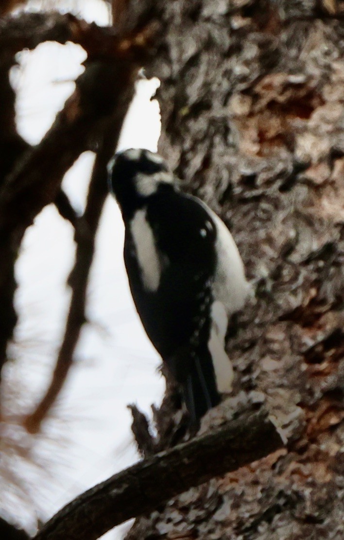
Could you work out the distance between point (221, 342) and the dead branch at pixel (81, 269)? It's about 0.183 metres.
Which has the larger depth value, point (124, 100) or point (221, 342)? I think point (124, 100).
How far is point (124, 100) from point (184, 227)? About 0.109 metres apart.
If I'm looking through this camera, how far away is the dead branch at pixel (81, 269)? About 0.764 metres from the camera.
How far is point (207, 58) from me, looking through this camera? 0.667 metres.
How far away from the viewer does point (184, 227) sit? Point (184, 227) sits about 0.680 metres away.
